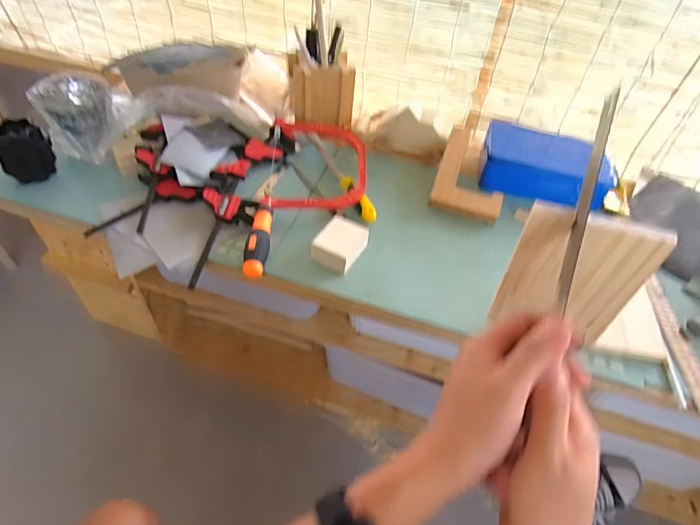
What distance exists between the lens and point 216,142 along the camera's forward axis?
2.192 ft

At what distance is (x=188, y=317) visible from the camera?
3.475 feet

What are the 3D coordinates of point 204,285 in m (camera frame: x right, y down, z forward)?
(-0.181, 0.029, 0.556)

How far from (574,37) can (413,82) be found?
249 mm

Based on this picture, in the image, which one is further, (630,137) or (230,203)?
(630,137)

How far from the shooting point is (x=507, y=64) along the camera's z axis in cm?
70.1

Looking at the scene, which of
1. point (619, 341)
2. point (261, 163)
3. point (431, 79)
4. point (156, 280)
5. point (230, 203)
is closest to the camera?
point (619, 341)

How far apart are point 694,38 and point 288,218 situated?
59.7 centimetres

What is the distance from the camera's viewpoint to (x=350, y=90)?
734 mm

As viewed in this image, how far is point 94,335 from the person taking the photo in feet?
3.592

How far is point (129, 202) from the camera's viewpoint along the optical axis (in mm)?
634

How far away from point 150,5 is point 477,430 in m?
0.912

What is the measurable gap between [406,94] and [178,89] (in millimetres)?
380

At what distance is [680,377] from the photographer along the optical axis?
49.7 cm

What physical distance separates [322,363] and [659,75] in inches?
31.54

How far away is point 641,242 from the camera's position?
1.069ft

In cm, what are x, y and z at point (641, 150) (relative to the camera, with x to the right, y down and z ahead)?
(47.5, -18.2, 72.5)

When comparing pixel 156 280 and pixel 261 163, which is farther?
pixel 156 280

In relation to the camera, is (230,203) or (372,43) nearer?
(230,203)

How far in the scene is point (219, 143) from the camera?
66.7 centimetres

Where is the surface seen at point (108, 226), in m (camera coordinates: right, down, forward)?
(-0.323, -0.049, 0.597)

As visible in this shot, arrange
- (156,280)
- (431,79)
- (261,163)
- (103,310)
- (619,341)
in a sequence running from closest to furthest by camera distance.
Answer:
1. (619,341)
2. (261,163)
3. (431,79)
4. (156,280)
5. (103,310)

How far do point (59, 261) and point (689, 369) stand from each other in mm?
1091
